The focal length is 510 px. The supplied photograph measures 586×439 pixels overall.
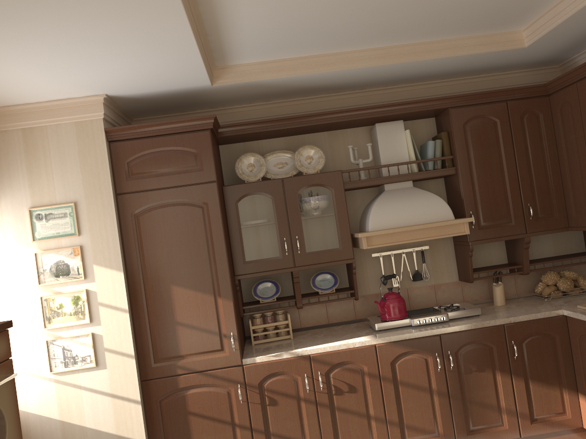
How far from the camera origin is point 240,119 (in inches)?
144

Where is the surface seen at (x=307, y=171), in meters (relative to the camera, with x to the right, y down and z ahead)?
(0.10, -0.33, 3.46)

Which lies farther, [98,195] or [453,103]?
[453,103]

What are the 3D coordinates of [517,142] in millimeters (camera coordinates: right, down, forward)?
(1534, -527, 3474)

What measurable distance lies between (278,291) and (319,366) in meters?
0.65

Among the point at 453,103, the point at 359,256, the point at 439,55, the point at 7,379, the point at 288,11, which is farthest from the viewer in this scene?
the point at 359,256

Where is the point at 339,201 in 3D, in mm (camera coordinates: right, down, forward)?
(308, -120, 3390)

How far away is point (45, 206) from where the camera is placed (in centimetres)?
295

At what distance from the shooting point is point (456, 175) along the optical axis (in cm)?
350

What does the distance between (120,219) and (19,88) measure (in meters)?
0.87

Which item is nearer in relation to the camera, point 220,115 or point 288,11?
point 288,11

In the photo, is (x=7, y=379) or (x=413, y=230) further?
(x=413, y=230)

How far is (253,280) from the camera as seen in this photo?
12.0ft

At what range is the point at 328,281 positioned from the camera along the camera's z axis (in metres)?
3.55

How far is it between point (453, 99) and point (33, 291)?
2.91 m

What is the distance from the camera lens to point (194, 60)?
262cm

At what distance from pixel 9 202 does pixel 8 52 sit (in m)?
1.05

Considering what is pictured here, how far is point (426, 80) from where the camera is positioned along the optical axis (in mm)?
3684

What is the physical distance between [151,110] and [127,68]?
836 mm

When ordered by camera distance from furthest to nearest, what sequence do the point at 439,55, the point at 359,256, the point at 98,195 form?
the point at 359,256, the point at 439,55, the point at 98,195

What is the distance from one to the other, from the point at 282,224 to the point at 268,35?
1214 mm

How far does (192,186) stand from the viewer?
304 cm

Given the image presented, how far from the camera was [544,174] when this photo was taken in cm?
348
